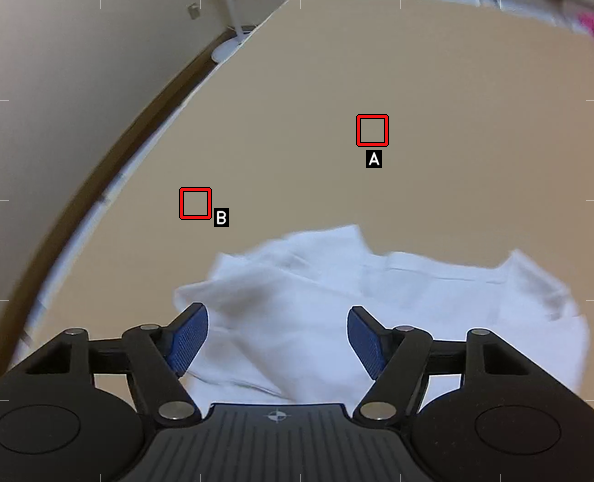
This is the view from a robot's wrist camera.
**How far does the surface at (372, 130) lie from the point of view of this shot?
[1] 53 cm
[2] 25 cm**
1

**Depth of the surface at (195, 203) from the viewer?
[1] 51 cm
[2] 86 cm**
1

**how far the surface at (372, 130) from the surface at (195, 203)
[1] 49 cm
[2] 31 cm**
2

